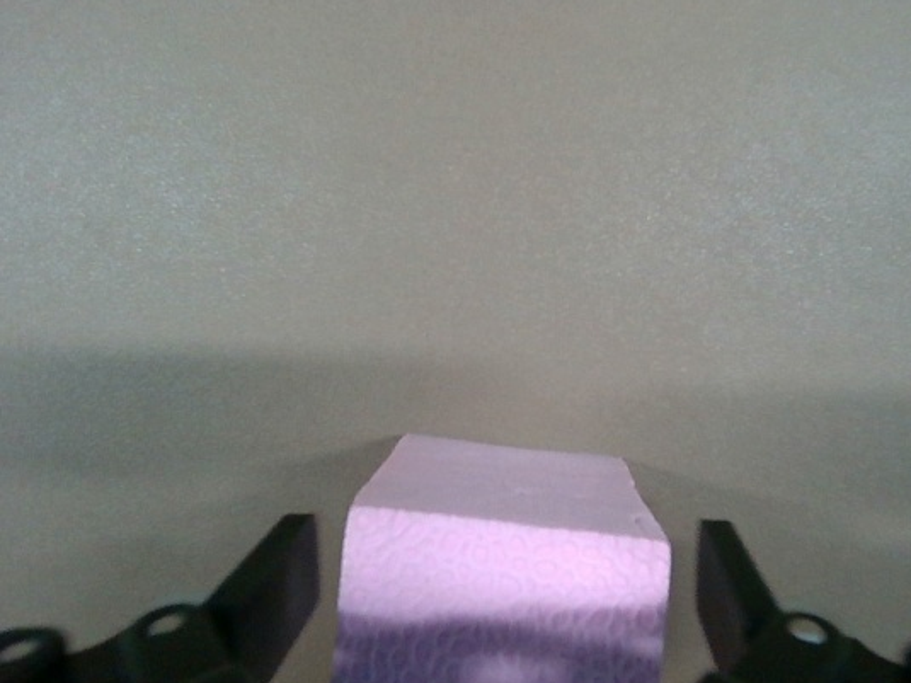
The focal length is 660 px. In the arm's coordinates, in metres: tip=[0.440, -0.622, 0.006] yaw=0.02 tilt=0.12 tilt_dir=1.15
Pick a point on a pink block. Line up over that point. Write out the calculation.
Pink block: at (506, 569)
Spot straight below the gripper: (508, 553)
Error right in the picture ≈ 0.000 m
Error up in the picture ≈ 0.016 m, ignoring height (the point only appears below the landing spot because of the viewpoint)
Picture right, in the arm's axes = (cos(yaw), sin(yaw)) = (cos(0.02), sin(0.02)) = (1.000, 0.020)
Picture up, in the arm's axes = (-sin(yaw), cos(yaw)) = (-0.020, 1.000)
Move = error right × picture right + error up × picture up = 0.000 × (1.000, 0.020) + 0.016 × (-0.020, 1.000) = (0.000, 0.016) m
Target = tip + move = (0.440, -0.622) + (0.000, 0.016) = (0.440, -0.606) m
Distance to move = √(0.000² + 0.016²) = 0.016 m
Already lined up (within 0.02 m)? 0.016 < 0.02, so yes
